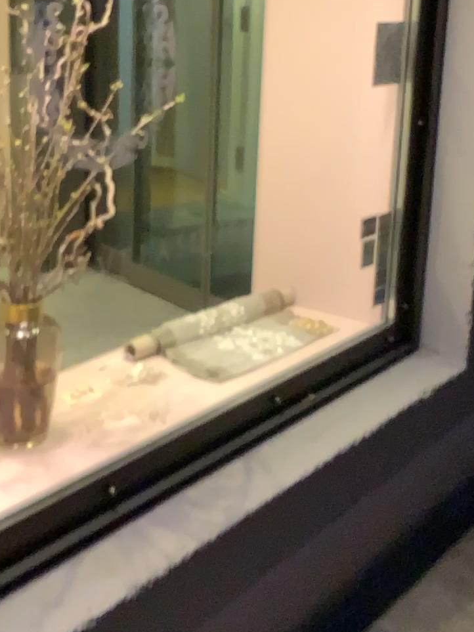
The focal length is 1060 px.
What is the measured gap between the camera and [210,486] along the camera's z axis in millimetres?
2024

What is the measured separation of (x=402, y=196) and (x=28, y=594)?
4.95 ft

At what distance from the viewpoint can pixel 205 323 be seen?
2657mm

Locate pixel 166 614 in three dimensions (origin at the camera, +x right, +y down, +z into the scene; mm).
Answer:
(-120, 500, 1848)

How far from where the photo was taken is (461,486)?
290 cm

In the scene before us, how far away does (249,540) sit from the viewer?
6.64ft

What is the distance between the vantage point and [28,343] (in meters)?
2.00

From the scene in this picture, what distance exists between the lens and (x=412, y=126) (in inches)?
106

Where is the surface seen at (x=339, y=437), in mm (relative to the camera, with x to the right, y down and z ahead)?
(215, 254, 2282)

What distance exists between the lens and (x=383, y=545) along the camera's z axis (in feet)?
8.32

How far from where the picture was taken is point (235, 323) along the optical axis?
268cm

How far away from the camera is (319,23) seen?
269 centimetres

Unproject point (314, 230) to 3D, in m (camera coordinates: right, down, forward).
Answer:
(0.21, -0.23, 2.86)
